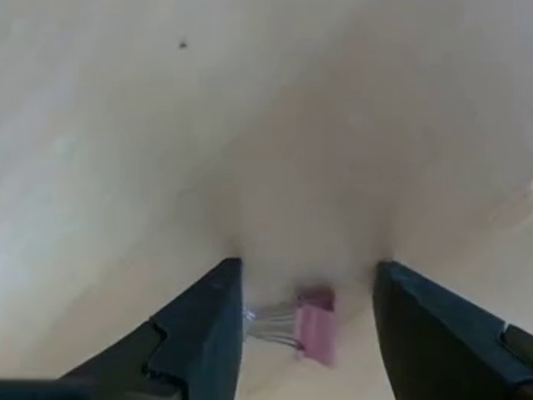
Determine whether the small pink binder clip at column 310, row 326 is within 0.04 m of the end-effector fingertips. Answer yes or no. Yes.
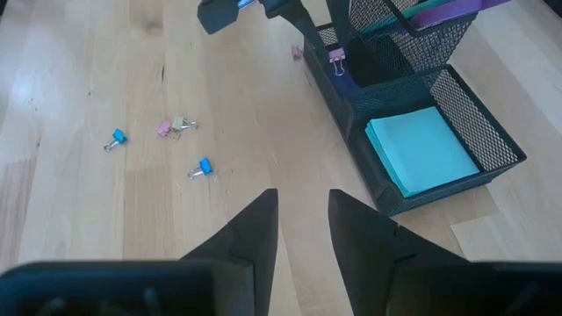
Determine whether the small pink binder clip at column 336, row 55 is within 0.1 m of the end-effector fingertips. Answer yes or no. No.
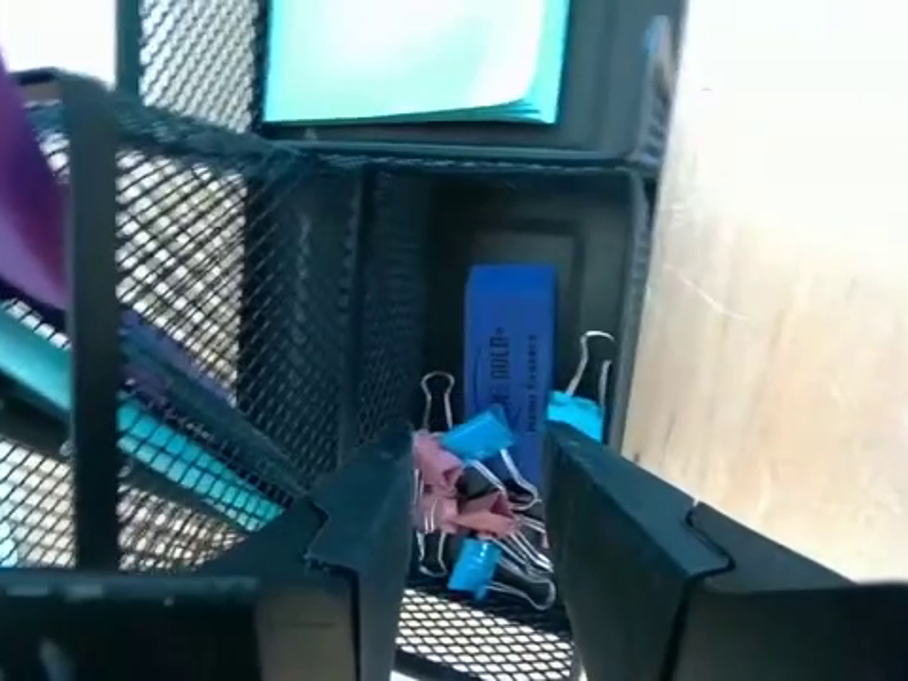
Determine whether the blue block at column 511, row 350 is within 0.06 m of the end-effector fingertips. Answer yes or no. Yes.
